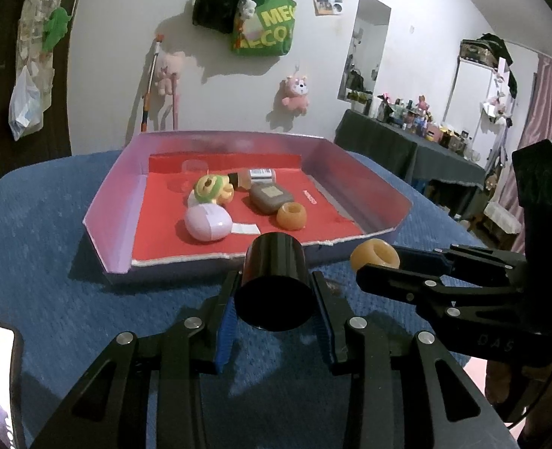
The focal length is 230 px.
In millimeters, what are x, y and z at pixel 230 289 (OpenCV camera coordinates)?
(-21, 30, 102)

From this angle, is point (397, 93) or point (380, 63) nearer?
point (380, 63)

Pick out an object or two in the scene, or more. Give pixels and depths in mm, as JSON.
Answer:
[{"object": "black cylinder", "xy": [274, 280], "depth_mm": 102}, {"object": "purple tray", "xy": [114, 190], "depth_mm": 188}]

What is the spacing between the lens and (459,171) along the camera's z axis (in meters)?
1.208

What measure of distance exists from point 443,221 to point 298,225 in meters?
0.325

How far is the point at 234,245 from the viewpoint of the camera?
231 mm

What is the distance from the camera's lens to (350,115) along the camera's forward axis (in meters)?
1.396

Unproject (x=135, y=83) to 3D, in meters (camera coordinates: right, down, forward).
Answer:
(-0.788, -0.782, 0.945)

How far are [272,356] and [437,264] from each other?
137mm

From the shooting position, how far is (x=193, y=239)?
225 mm

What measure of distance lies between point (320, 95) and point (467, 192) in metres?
1.484

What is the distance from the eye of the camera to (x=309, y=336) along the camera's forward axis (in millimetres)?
165

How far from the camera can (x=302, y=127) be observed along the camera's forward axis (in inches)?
57.25

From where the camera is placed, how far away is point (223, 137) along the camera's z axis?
1.092ft

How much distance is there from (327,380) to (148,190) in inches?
11.89

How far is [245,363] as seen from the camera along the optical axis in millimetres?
140

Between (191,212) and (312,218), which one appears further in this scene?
(312,218)

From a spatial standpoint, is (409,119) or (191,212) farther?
(409,119)
